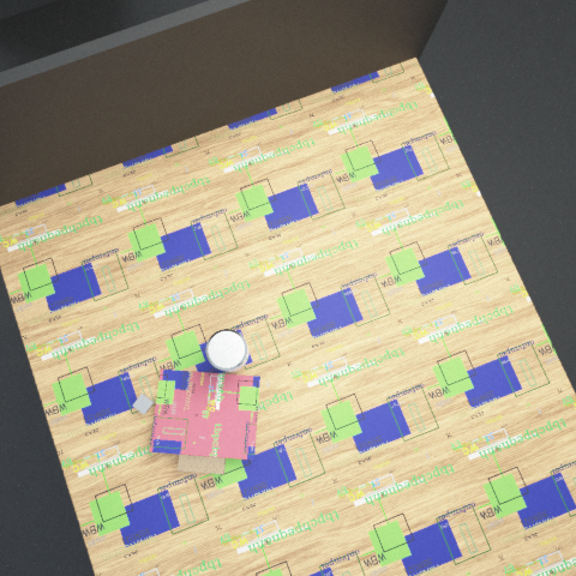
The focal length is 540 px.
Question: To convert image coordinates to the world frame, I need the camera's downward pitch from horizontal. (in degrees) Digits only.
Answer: 80

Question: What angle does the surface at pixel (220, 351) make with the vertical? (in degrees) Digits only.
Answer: 90

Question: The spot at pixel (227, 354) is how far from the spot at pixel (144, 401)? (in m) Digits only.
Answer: 0.198

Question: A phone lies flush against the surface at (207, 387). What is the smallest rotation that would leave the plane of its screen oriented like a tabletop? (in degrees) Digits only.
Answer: 12

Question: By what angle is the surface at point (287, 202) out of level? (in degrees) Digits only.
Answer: 0

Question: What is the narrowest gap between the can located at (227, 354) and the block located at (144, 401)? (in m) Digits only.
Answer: 0.126

